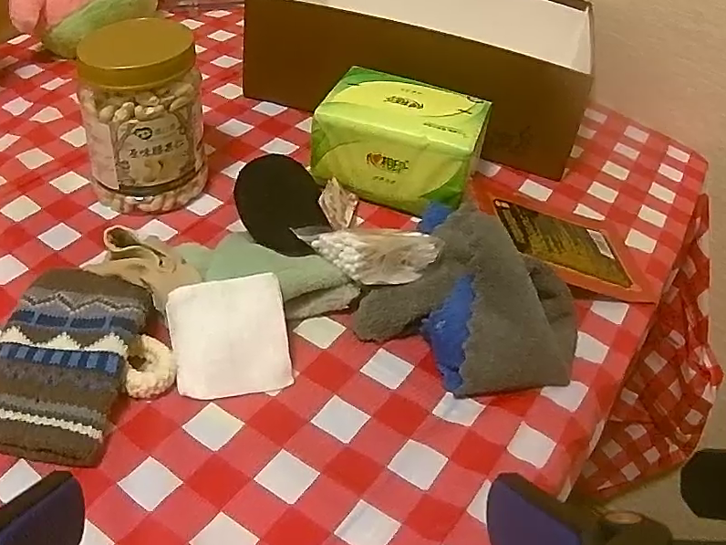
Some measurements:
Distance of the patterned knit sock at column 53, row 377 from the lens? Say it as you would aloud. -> forty centimetres
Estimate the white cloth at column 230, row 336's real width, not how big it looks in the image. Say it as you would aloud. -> seven centimetres
